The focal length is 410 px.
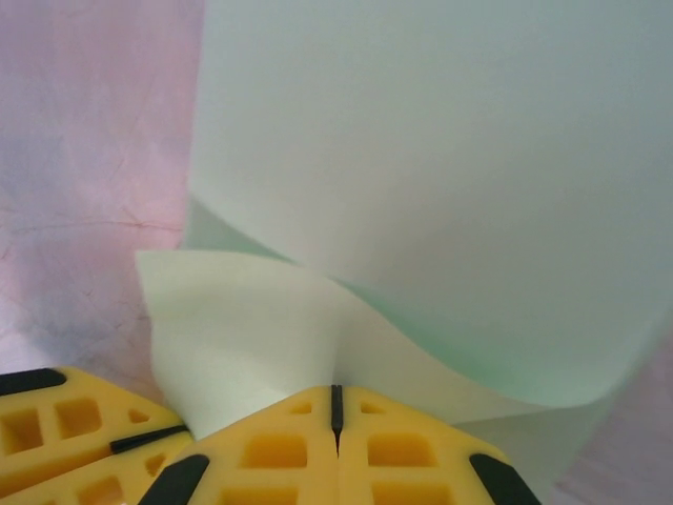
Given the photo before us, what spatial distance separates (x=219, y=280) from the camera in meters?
0.10

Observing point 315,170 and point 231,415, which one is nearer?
point 315,170

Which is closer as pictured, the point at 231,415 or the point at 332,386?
the point at 332,386

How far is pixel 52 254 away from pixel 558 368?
14.9cm

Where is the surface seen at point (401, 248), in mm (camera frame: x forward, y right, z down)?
(79, 13, -1)

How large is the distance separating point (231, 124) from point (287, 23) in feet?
0.08

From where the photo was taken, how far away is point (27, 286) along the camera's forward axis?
14.9 centimetres

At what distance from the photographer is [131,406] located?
0.12 m

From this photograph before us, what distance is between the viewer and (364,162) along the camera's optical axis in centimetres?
7.7

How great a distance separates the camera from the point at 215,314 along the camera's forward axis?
106 mm

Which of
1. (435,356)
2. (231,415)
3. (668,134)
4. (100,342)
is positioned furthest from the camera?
(100,342)

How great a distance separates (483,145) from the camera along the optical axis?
6.7cm

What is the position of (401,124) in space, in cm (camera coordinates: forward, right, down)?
(7.3, 1.2, -2.3)

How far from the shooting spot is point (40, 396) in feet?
0.34

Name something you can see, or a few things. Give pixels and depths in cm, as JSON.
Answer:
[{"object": "paper", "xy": [442, 179], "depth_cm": 7.2}]

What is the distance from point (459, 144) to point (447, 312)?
31mm

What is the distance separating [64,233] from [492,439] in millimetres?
133

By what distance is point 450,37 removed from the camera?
6.5cm
